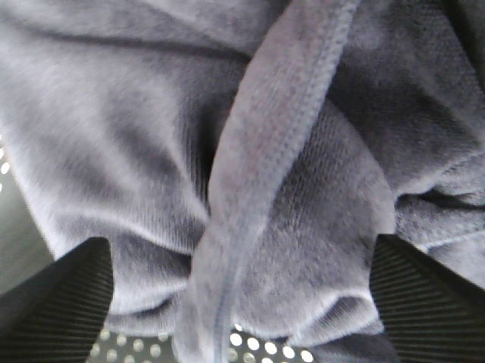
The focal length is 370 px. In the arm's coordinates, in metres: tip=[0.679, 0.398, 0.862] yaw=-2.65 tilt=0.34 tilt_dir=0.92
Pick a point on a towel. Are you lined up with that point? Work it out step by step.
Towel: pixel (318, 228)
Where the gripper would land: (240, 263)
Error right in the picture ≈ 0.022 m
Error up in the picture ≈ 0.001 m
Picture right, in the arm's axes = (cos(yaw), sin(yaw)) = (cos(-2.65), sin(-2.65)) = (-0.882, -0.472)
Picture up, in the arm's axes = (-sin(yaw), cos(yaw)) = (0.472, -0.882)
Move = error right * picture right + error up * picture up = 0.022 * (-0.882, -0.472) + 0.001 * (0.472, -0.882) = (-0.019, -0.011) m
Target = tip + move = (0.679, 0.398) + (-0.019, -0.011) = (0.660, 0.387) m
Distance to move = sqrt((-0.019)^2 + (-0.011)^2) = 0.022 m
Lined up (within 0.02 m)? 0.022 >= 0.02, so no
